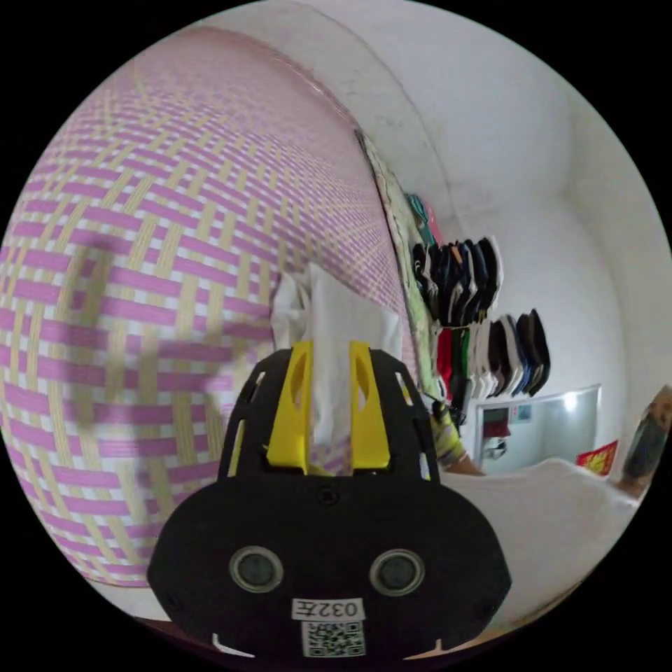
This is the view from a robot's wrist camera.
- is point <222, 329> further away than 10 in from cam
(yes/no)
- No.
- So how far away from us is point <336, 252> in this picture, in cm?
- 43.1 cm.
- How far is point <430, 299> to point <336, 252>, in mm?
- 810 mm.
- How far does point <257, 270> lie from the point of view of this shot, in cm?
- 24.4 cm.
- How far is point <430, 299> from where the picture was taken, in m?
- 1.037 m.
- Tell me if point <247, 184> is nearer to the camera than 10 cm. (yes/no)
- No.
